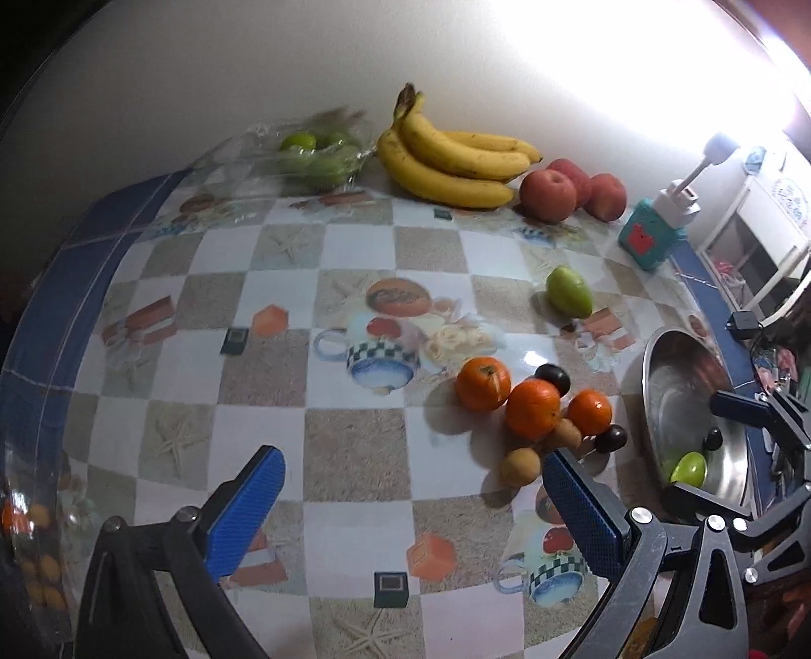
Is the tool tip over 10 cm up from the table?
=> No.
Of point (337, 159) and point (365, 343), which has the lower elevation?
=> Point (365, 343).
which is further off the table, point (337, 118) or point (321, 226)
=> Point (337, 118).
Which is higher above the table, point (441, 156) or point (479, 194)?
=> Point (441, 156).
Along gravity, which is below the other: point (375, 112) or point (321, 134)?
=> Point (321, 134).
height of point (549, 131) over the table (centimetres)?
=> ~8.4 cm.
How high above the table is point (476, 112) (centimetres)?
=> ~8.2 cm.
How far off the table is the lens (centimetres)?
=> ~19.7 cm.
